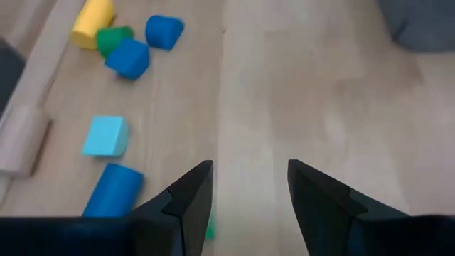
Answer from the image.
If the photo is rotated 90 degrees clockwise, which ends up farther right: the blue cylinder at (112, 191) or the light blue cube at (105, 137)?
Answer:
The light blue cube.
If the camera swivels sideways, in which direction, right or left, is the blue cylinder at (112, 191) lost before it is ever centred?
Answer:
Right.
